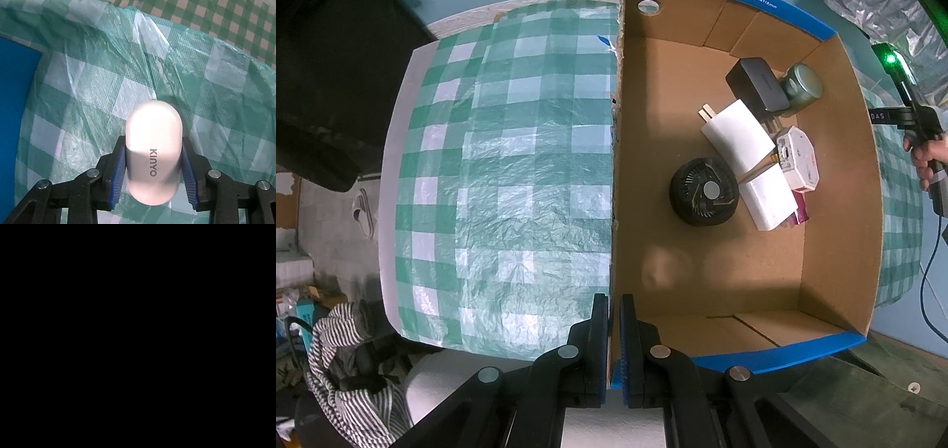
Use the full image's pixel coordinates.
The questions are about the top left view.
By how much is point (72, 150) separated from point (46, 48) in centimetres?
9.4

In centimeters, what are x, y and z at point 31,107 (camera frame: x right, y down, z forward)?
(-10.1, -0.2, 13.7)

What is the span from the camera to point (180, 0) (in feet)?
1.38

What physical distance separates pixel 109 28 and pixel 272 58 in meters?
0.55

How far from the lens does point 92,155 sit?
5.32 inches

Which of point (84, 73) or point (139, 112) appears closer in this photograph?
point (139, 112)

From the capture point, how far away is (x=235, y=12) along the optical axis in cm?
40.5

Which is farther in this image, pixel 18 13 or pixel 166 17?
pixel 166 17

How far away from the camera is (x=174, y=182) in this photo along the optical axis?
10.7 cm

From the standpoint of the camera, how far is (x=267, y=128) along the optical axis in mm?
116

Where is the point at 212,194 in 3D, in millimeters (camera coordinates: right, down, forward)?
(34, 40, 69)

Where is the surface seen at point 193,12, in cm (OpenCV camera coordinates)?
(16.2, -29.7, 42.6)

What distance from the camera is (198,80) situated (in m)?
0.12

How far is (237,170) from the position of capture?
12.4 centimetres

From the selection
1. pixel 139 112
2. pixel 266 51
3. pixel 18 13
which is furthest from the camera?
pixel 266 51

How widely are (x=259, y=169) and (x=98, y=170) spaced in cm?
13.7

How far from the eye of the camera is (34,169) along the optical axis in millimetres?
144

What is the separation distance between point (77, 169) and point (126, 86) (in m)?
0.08

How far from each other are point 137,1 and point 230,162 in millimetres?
477

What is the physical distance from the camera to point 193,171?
0.272ft

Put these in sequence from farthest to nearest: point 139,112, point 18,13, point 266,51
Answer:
point 266,51
point 18,13
point 139,112

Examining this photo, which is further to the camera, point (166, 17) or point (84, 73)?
point (166, 17)

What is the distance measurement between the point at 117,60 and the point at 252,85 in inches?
4.35
